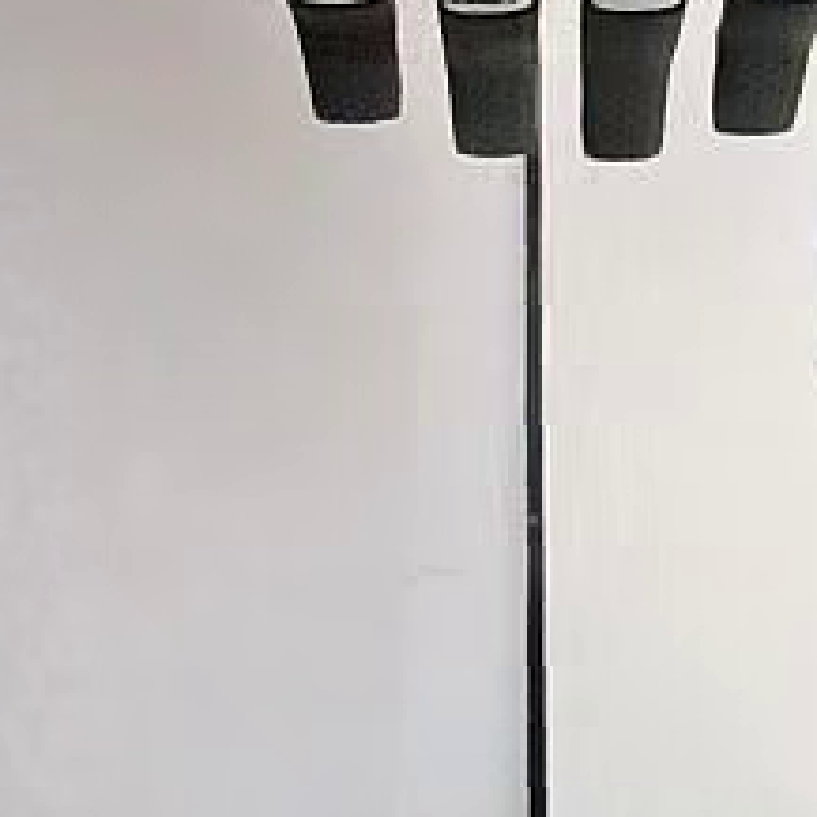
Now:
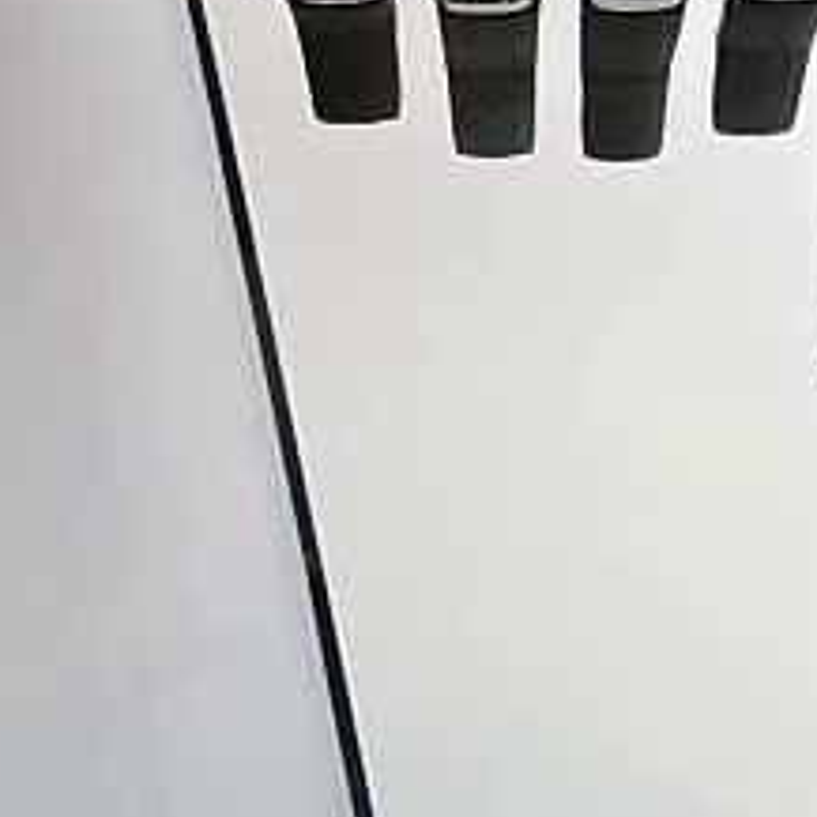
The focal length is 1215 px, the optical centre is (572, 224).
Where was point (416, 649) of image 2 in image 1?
[613, 631]
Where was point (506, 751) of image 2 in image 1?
[682, 750]
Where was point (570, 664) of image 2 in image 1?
[762, 680]
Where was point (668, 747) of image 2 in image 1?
out of view
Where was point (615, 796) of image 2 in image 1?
out of view
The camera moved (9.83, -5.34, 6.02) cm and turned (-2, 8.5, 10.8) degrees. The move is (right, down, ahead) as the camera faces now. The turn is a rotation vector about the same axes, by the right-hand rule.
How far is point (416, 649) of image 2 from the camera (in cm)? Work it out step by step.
Same point in image 1: (613, 631)
Lens distortion: small
Without the rotation = (613, 631) rotated by (2, -8.5, -10.8) degrees = (505, 587)
Disparity in x = 505 - 416 = 89 px
Pixels from centre = 505 - 572 = -67 px
Depth = (focal length · move right - pixels from centre · move ahead) / disparity = (1215 · 9.83 - (-67) · 6.02) / 89 = (11943.45 - (-403.34)) / 89 = 12346.79 / 89 = 138.7 cm
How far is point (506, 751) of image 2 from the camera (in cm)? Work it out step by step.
Same point in image 1: (682, 750)
Lens distortion: small
Without the rotation = (682, 750) rotated by (2, -8.5, -10.8) degrees = (593, 684)
Disparity in x = 593 - 506 = 87 px
Pixels from centre = 593 - 572 = 21 px
Depth = (focal length · move right - pixels from centre · move ahead) / disparity = (1215 · 9.83 - 21 · 6.02) / 87 = (11943.45 - 126.42) / 87 = 11817.03 / 87 = 135.8 cm
